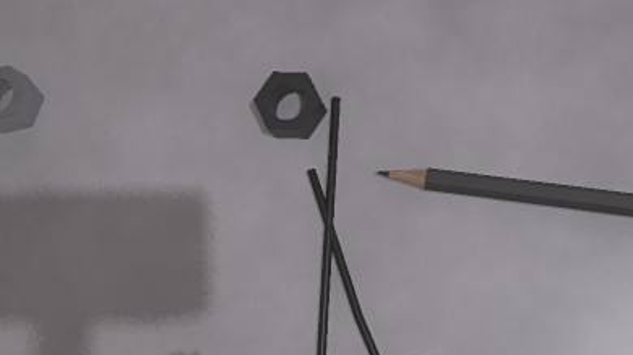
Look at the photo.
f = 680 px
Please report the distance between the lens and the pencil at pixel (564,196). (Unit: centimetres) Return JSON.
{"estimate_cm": 26}

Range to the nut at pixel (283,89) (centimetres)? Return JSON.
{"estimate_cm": 30}

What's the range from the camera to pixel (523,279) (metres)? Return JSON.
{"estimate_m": 0.27}

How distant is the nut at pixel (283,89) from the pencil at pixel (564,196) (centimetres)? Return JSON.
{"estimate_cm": 13}

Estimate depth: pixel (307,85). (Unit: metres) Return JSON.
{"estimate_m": 0.29}

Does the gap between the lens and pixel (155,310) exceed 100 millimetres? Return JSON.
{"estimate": true}

